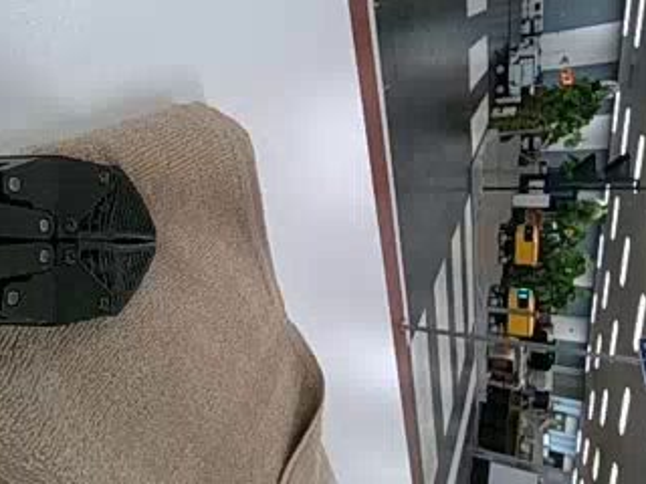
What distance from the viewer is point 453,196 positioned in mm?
4418

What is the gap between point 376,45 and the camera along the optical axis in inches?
100.13

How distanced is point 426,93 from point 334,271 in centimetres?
340.1

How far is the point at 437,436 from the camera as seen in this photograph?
14.397 ft

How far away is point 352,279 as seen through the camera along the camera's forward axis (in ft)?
1.31

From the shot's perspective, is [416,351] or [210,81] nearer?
[210,81]

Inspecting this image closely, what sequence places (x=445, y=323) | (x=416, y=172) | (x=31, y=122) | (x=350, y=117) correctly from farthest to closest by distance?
1. (x=445, y=323)
2. (x=416, y=172)
3. (x=350, y=117)
4. (x=31, y=122)

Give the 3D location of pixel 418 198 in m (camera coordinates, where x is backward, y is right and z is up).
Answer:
(-3.416, 0.728, 0.334)

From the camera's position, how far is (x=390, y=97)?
9.107 ft

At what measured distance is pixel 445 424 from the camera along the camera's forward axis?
4.67 m

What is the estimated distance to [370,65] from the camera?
2.48 m

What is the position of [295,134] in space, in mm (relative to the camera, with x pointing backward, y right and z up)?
(-305, -20, 76)

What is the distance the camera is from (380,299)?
45.9 cm

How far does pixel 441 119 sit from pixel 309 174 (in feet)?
12.49

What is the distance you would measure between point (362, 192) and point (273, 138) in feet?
0.46

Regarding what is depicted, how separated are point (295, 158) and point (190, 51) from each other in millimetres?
108

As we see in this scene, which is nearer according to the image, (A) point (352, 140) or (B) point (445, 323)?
(A) point (352, 140)
